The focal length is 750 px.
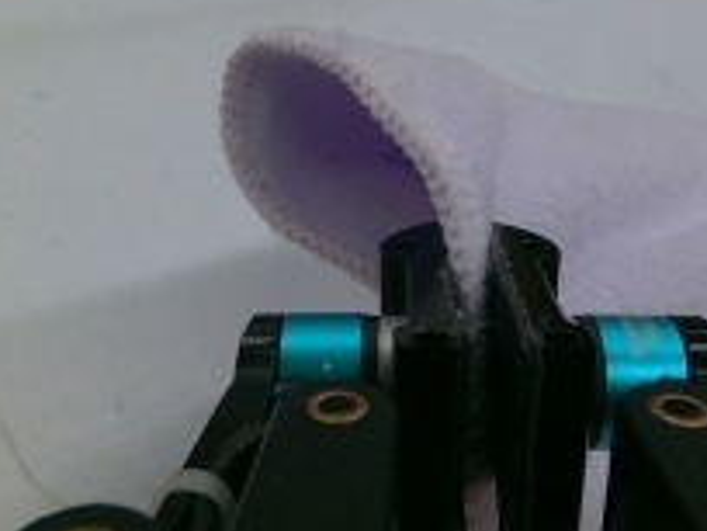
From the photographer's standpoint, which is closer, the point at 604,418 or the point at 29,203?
the point at 604,418

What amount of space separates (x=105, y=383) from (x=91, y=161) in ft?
0.239

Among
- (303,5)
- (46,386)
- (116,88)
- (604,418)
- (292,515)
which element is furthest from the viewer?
(303,5)

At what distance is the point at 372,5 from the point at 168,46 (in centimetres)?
9.1

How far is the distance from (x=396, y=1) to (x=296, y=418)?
0.269m

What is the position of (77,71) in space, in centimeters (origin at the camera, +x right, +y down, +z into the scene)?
(-8.6, -6.1, 23.7)

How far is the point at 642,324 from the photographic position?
86mm

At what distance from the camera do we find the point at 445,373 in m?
0.081

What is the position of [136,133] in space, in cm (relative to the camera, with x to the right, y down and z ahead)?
(-6.4, -3.9, 22.4)

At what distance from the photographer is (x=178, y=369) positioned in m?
0.174

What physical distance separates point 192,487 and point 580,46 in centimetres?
29.4

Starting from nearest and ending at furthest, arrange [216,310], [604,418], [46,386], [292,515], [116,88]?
1. [292,515]
2. [604,418]
3. [46,386]
4. [216,310]
5. [116,88]

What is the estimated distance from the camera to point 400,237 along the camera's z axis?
10.4 cm

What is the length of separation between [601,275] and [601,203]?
2.0 centimetres

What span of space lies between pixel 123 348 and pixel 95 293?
1.8cm

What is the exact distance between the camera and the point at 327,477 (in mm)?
63

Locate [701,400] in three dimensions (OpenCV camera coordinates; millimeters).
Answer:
(34, 13, 72)

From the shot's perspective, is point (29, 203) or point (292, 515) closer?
point (292, 515)

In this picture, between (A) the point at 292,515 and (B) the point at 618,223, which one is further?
(B) the point at 618,223

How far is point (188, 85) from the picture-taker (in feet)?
0.799

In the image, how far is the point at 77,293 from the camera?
0.599ft

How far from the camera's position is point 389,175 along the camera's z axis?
0.165 m

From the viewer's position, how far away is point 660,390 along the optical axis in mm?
74
